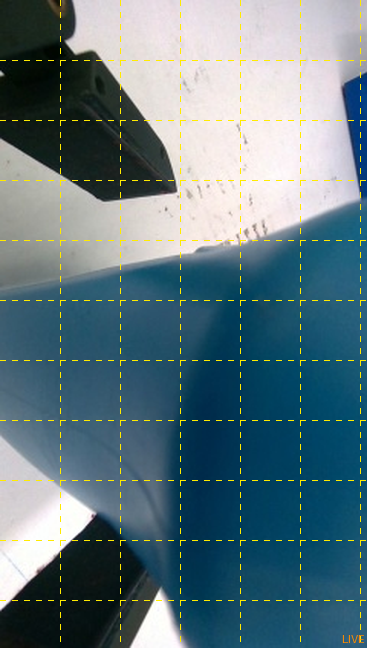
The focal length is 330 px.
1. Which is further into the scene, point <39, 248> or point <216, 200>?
point <216, 200>
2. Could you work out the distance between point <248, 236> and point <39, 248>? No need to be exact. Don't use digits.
one hundred fifty-nine millimetres
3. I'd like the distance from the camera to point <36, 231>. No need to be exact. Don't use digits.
one hundred fifty-eight millimetres
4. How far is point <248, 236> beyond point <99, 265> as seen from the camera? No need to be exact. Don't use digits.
seventy-nine millimetres
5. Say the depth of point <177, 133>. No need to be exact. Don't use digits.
two hundred nine millimetres
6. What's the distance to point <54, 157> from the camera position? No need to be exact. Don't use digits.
seventy-four millimetres
